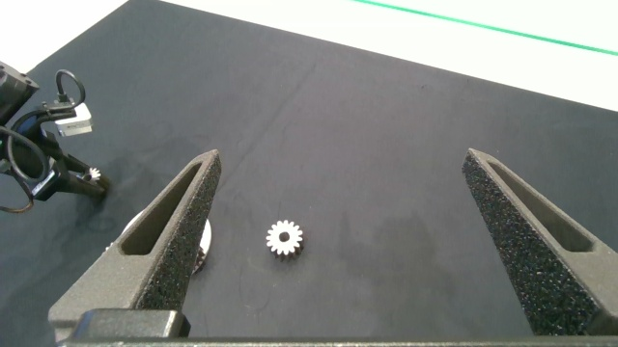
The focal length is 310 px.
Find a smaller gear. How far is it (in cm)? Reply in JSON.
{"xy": [286, 242], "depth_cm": 43.9}
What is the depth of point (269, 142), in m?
0.57
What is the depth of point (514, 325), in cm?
39.2
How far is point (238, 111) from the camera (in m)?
0.62
